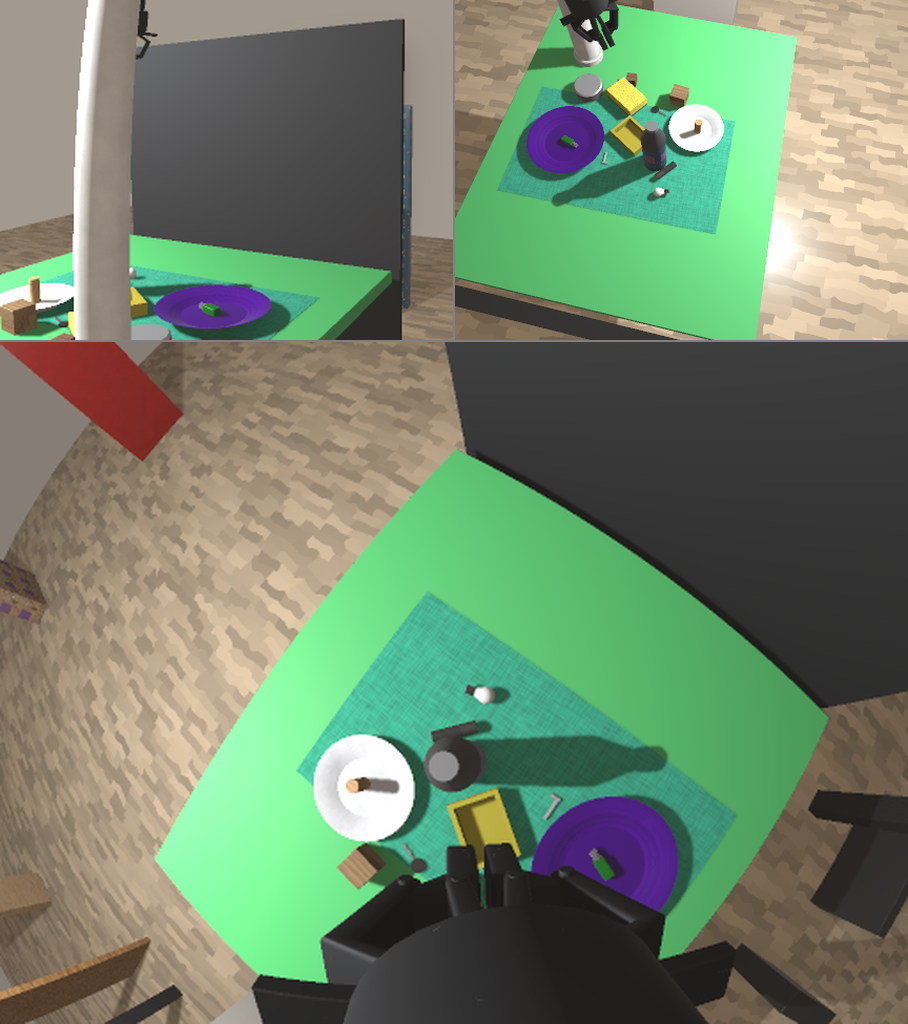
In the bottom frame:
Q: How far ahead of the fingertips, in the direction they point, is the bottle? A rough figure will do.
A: about 28 cm
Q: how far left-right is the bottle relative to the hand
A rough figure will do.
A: left: 1 cm
